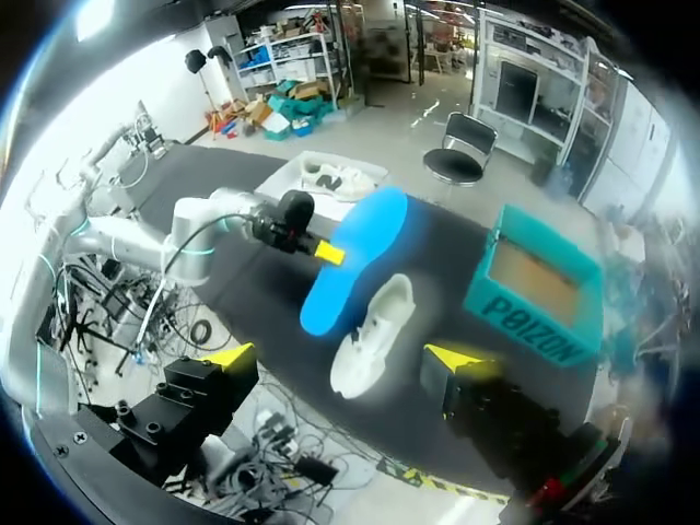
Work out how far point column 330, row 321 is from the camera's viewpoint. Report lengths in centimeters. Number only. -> 34
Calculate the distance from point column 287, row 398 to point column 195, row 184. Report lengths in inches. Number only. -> 50
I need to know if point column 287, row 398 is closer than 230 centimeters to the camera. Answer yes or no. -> Yes.
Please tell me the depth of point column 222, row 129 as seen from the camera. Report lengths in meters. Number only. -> 3.33
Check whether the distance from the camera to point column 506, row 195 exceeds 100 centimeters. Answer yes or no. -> Yes.
